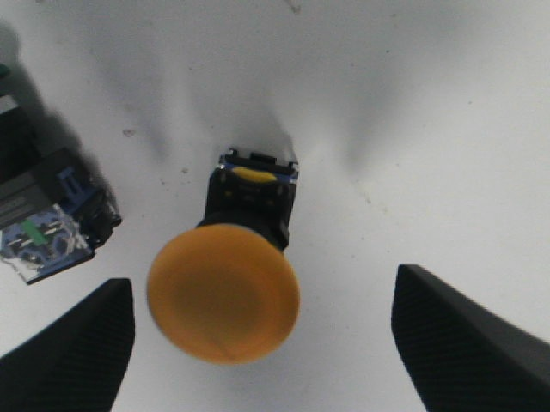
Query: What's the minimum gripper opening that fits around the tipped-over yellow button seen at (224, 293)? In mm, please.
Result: 38
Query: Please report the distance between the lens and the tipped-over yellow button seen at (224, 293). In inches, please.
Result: 4.1
